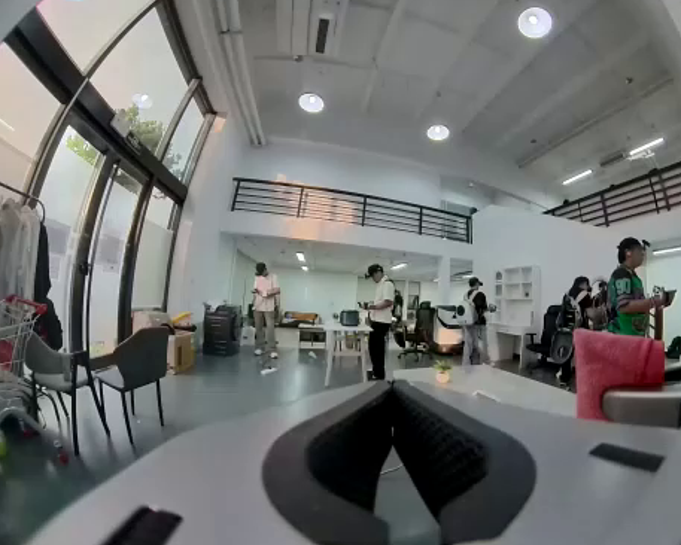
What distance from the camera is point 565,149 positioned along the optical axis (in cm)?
330.8

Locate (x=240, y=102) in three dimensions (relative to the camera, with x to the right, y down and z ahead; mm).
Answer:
(-1951, -3072, 3509)

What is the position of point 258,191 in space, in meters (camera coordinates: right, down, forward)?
(-1.732, -1.663, 4.535)

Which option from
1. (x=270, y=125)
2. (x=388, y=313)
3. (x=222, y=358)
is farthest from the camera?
(x=270, y=125)

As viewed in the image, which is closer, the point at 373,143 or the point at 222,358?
the point at 222,358

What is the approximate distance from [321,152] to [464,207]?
146.66 inches

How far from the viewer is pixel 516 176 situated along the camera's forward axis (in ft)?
15.39

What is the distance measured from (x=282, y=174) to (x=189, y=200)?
76.14 inches

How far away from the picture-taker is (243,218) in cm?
441.0

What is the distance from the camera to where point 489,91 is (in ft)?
9.95

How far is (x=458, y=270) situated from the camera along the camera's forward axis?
5086 millimetres

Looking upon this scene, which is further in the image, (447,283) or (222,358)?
(447,283)

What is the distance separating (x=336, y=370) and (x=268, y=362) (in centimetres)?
110.9

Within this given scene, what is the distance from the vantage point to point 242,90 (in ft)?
10.63

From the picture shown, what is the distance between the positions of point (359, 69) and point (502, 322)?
18.082 ft

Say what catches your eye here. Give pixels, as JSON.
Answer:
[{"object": "cloth", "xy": [616, 370]}]

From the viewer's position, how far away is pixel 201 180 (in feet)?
11.53

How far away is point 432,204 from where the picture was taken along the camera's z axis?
190.02 inches
